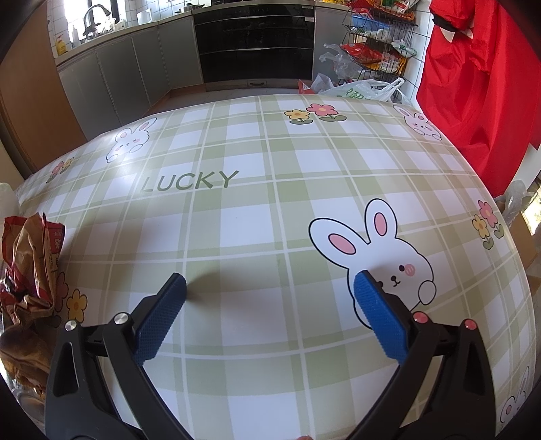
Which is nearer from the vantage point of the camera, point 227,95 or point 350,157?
point 350,157

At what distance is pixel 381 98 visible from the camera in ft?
2.188

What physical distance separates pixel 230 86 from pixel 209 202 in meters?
1.745

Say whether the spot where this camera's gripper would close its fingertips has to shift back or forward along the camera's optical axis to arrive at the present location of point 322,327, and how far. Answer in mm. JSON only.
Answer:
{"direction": "back", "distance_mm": 29}

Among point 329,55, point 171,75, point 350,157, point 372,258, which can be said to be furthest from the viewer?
point 171,75

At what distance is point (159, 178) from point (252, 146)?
96 mm

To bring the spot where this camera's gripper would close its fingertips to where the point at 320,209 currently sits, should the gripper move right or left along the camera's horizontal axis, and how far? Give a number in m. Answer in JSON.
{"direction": "right", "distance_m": 0.034}

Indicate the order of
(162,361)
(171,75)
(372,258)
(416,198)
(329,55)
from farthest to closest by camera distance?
(171,75) > (329,55) > (416,198) > (372,258) > (162,361)

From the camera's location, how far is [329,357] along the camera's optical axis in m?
0.090

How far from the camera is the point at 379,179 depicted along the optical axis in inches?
6.52

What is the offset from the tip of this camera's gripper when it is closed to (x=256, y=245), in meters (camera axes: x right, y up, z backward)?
(-0.010, 0.019, -0.003)

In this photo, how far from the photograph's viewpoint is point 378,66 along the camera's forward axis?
2.501 feet

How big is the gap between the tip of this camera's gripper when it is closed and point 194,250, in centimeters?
5.4

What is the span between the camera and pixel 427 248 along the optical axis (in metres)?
0.124

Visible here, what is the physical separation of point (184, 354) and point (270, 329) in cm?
5.2

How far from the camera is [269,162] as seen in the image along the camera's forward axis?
179 mm

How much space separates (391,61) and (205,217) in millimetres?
1199

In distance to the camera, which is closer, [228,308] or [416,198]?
[228,308]

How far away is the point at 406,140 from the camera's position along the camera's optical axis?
0.208 metres

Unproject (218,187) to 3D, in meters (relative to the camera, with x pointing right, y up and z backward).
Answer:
(-0.042, 0.024, -0.163)

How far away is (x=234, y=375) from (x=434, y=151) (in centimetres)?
31.0

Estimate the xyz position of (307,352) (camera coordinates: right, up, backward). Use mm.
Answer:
(19, -72, -93)

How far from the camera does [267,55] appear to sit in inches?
49.38

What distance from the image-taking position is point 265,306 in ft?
0.358

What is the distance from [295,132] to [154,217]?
0.160 m

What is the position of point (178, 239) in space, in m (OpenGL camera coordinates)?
(-0.065, -0.016, -0.135)

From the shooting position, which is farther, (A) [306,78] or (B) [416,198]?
(A) [306,78]
